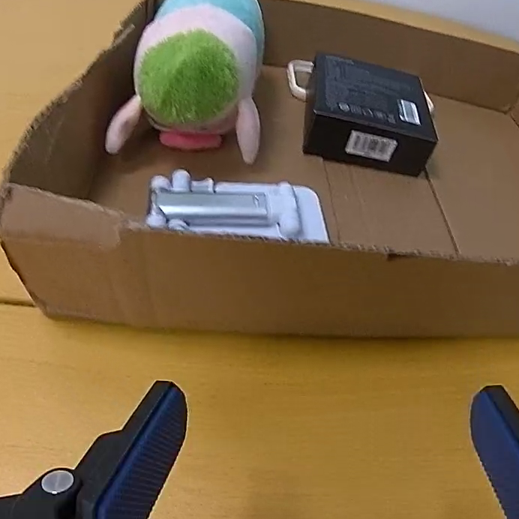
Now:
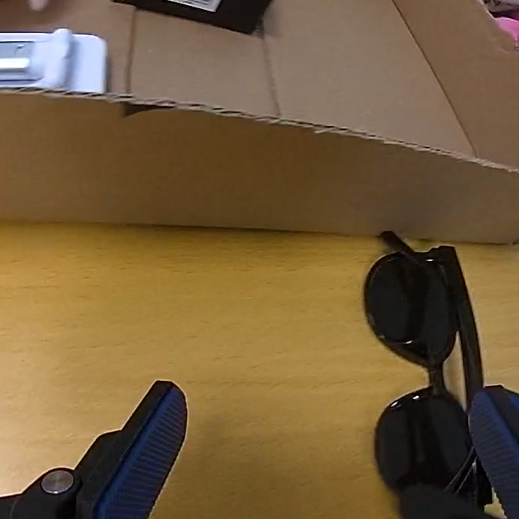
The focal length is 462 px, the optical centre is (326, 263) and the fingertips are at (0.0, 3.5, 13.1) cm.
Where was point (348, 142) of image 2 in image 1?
out of view
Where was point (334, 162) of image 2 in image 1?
[516, 286]
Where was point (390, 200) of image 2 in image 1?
out of view
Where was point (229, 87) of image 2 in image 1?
[413, 226]
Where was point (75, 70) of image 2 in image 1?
[303, 219]
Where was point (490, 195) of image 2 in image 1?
out of view
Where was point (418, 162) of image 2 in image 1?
out of view
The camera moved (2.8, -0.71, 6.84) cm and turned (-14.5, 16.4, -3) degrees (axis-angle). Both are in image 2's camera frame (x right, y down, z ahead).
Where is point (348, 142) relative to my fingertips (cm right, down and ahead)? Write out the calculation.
Same point in image 1: out of view, so can't triangulate
Depth by eye: about 15.0 cm
Right of the camera = (x - centre x) * depth / focal length = (348 - 326) * 15.0 / 462 = 0.7 cm
Down from the camera = (y - centre y) * depth / focal length = (142 - 263) * 15.0 / 462 = -3.9 cm
Offset = (right, down, depth) - fingertips = (0.7, -3.9, 15.0) - (0.0, 3.5, 13.1) = (0.7, -7.4, 1.9) cm
If I closed now, would that point be between the fingertips? no
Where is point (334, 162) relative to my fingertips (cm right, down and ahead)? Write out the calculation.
Same point in image 1: (516, 286)
Lens distortion: too large to triangulate
Depth by eye: about 16.0 cm
Right of the camera = (x - centre x) * depth / focal length = (334 - 326) * 16.0 / 462 = 0.3 cm
Down from the camera = (y - centre y) * depth / focal length = (162 - 263) * 16.0 / 462 = -3.5 cm
Offset = (right, down, depth) - fingertips = (0.3, -3.5, 16.0) - (0.0, 3.5, 13.1) = (0.3, -7.0, 2.9) cm
If I closed now, would that point be between the fingertips? no
